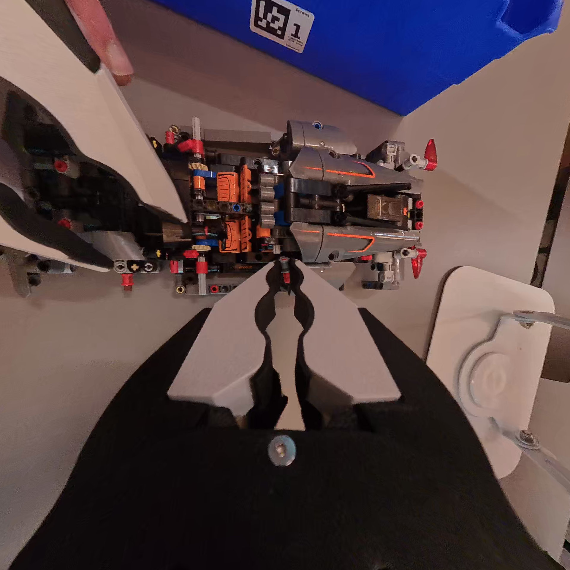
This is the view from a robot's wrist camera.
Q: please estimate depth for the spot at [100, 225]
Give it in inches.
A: The spot at [100, 225] has a depth from the camera of 5.7 in.
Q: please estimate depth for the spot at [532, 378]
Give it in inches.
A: The spot at [532, 378] has a depth from the camera of 11.1 in.
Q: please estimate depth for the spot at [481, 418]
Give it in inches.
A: The spot at [481, 418] has a depth from the camera of 10.5 in.
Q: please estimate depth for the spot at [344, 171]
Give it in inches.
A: The spot at [344, 171] has a depth from the camera of 5.9 in.
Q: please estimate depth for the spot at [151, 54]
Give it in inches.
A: The spot at [151, 54] has a depth from the camera of 6.7 in.
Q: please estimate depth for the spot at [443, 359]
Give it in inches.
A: The spot at [443, 359] has a depth from the camera of 9.9 in.
